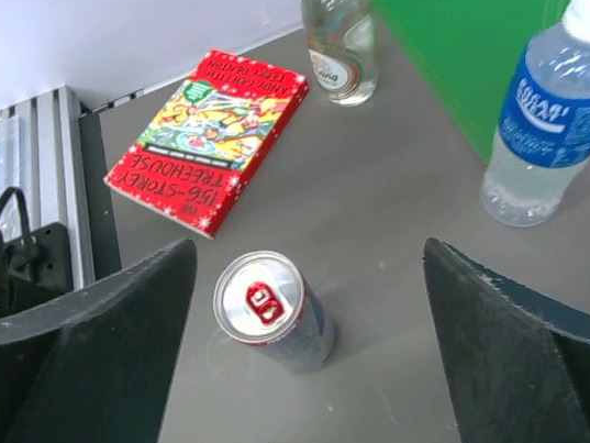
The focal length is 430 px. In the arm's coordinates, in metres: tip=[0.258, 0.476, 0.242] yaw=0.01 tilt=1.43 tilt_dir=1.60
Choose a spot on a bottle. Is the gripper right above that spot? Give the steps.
Bottle: pixel (574, 79)
Where the gripper would land: (355, 363)
Error right in the picture ≈ 0.134 m
Error up in the picture ≈ 0.110 m
Picture right, in the arm's axes = (cos(yaw), sin(yaw)) = (cos(0.01), sin(0.01)) = (1.000, 0.010)
Picture up, in the arm's axes = (-sin(yaw), cos(yaw)) = (-0.010, 1.000)
Move = error right * picture right + error up * picture up = 0.134 * (1.000, 0.010) + 0.110 * (-0.010, 1.000) = (0.133, 0.111) m
Target = tip + move = (0.258, 0.476) + (0.133, 0.111) = (0.391, 0.587) m
Length of the move = sqrt(0.133^2 + 0.111^2) = 0.173 m
Lined up (within 0.02 m)? 0.173 >= 0.02, so no
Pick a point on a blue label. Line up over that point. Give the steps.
Blue label: pixel (552, 131)
Where the gripper would land: (355, 363)
Error right in the picture ≈ 0.131 m
Error up in the picture ≈ 0.102 m
Picture right, in the arm's axes = (cos(yaw), sin(yaw)) = (cos(0.01), sin(0.01)) = (1.000, 0.010)
Picture up, in the arm's axes = (-sin(yaw), cos(yaw)) = (-0.010, 1.000)
Move = error right * picture right + error up * picture up = 0.131 * (1.000, 0.010) + 0.102 * (-0.010, 1.000) = (0.130, 0.103) m
Target = tip + move = (0.258, 0.476) + (0.130, 0.103) = (0.388, 0.579) m
Length of the move = sqrt(0.130^2 + 0.103^2) = 0.166 m
Lined up before the move (within 0.02 m)? 0.166 >= 0.02, so no
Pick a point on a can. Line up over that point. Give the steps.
Can: pixel (268, 308)
Where the gripper would land: (355, 363)
Error right in the picture ≈ -0.038 m
Error up in the picture ≈ 0.007 m
Picture right, in the arm's axes = (cos(yaw), sin(yaw)) = (cos(0.01), sin(0.01)) = (1.000, 0.010)
Picture up, in the arm's axes = (-sin(yaw), cos(yaw)) = (-0.010, 1.000)
Move = error right * picture right + error up * picture up = -0.038 * (1.000, 0.010) + 0.007 * (-0.010, 1.000) = (-0.038, 0.007) m
Target = tip + move = (0.258, 0.476) + (-0.038, 0.007) = (0.220, 0.483) m
Length of the move = sqrt((-0.038)^2 + 0.007^2) = 0.039 m
Lined up before the move (within 0.02 m)? 0.039 >= 0.02, so no
